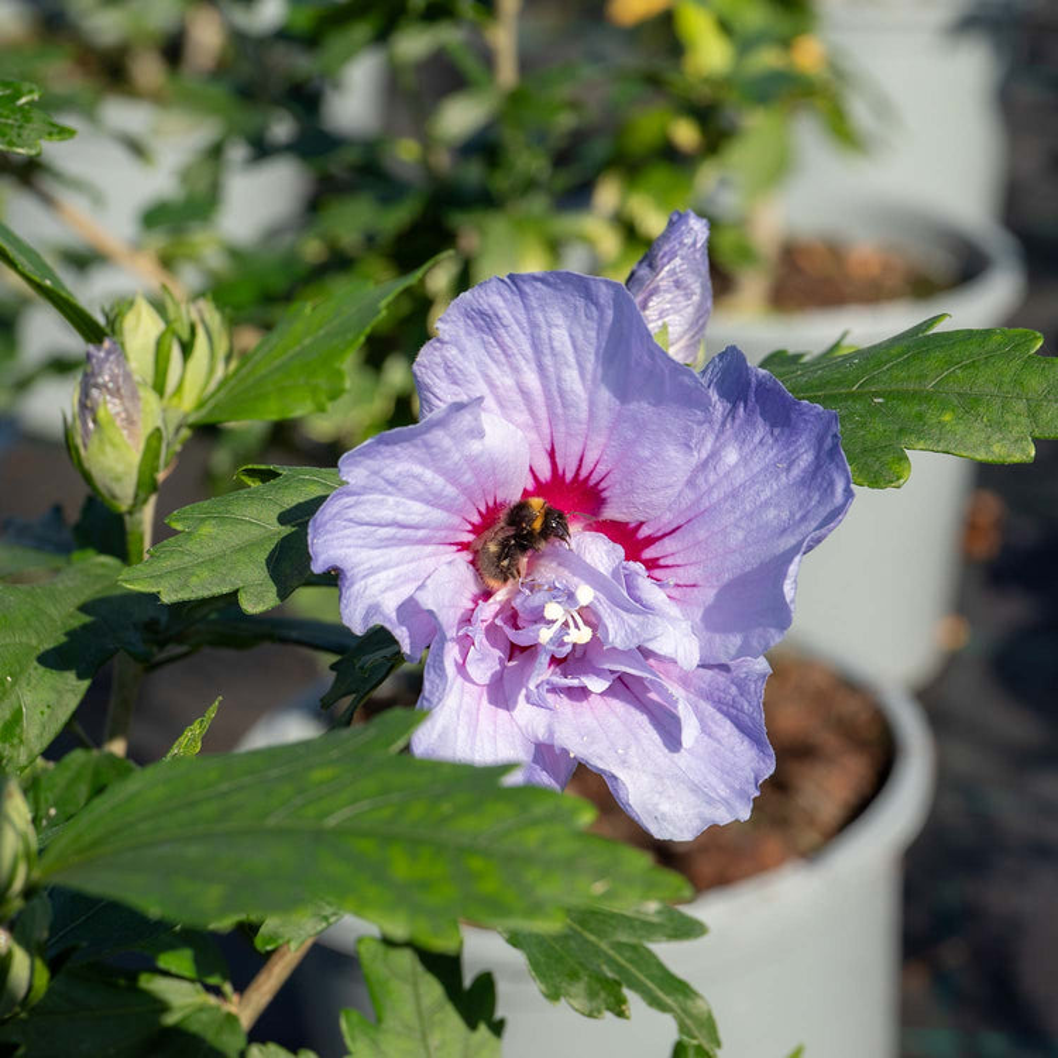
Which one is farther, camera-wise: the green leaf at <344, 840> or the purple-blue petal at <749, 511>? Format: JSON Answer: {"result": "purple-blue petal"}
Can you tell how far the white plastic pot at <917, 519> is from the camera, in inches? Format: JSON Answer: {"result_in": 33.4}
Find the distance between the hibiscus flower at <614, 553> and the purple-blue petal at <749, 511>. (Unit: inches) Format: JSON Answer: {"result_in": 0.9}
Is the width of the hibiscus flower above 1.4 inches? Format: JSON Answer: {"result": true}
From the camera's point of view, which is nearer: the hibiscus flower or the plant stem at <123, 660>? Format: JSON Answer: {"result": "hibiscus flower"}
